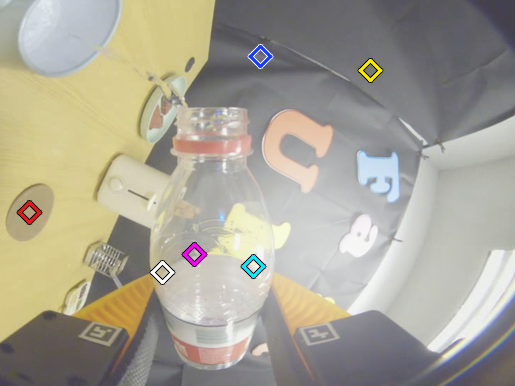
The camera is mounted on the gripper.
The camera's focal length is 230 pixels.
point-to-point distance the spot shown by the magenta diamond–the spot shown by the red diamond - 372 millimeters
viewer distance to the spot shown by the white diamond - 96 millimeters
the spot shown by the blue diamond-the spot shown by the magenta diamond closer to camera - The spot shown by the magenta diamond
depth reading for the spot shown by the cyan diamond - 99 millimeters
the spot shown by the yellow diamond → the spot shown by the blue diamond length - 498 millimeters
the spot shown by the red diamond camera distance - 240 millimeters
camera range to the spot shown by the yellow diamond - 790 millimeters
